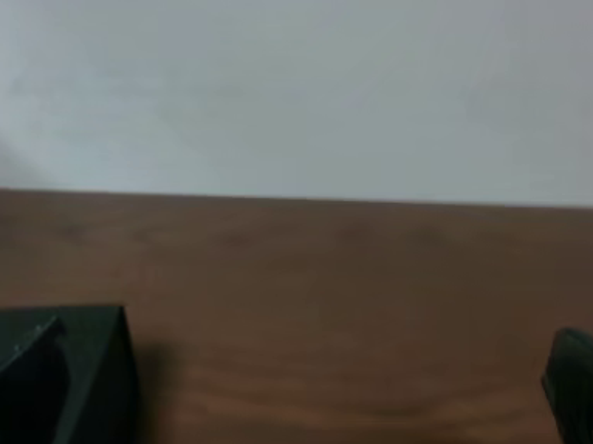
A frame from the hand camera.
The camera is 12 inches above the tabletop.
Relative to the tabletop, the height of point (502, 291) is 0 inches.
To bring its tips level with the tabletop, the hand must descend 9 inches.
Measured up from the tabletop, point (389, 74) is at 7 inches.
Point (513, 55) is 8 inches above the tabletop.
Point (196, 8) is 9 inches above the tabletop.
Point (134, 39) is 8 inches above the tabletop.
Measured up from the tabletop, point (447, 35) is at 8 inches.
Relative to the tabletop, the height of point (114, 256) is 0 inches.
